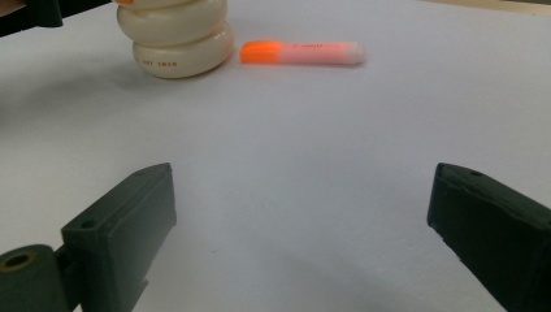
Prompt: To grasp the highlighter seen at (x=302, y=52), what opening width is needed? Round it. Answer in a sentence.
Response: The highlighter seen at (x=302, y=52) is approximately 0.02 m in width.

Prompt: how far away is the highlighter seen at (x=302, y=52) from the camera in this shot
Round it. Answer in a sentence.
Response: Seen from the camera, the highlighter seen at (x=302, y=52) lies at a depth of 0.27 m.

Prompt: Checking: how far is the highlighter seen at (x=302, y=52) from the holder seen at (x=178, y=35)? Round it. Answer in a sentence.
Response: The highlighter seen at (x=302, y=52) and the holder seen at (x=178, y=35) sit about 0.11 m from each other.

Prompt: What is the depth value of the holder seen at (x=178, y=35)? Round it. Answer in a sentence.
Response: The depth of the holder seen at (x=178, y=35) is 0.24 m.

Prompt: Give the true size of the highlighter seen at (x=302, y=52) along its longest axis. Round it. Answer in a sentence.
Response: Measured end to end, the highlighter seen at (x=302, y=52) is approximately 0.12 m.

